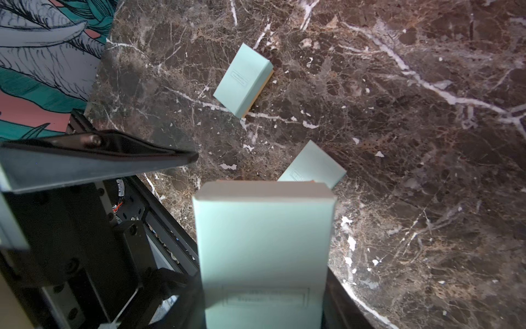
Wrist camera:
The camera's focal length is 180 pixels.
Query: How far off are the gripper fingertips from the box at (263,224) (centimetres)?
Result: Close to 4.2 centimetres.
